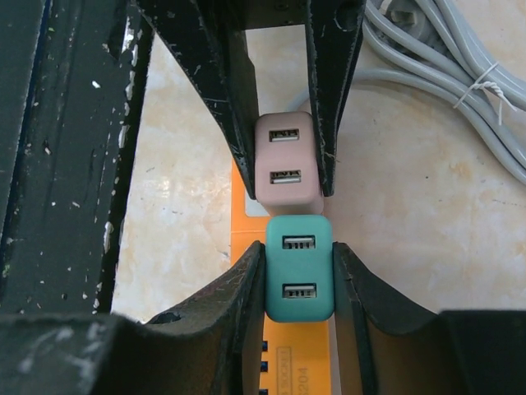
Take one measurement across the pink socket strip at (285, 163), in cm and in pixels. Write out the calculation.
Physical span ≈ 2.5 cm
Endpoints: (255, 165), (316, 162)
Span in the image = √((316 - 255)² + (165 - 162)²) = 61 px
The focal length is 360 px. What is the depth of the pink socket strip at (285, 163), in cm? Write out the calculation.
Distance from the camera = focal length × physical span / span in the image = 360 × 2.5 / 61 = 14.8 cm
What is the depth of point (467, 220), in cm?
22.2
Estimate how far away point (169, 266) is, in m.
0.22
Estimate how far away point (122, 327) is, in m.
0.04
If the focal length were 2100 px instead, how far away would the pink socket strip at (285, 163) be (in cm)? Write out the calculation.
Distance from the camera = focal length × physical span / span in the image = 2100 × 2.5 / 61 = 86.1 cm
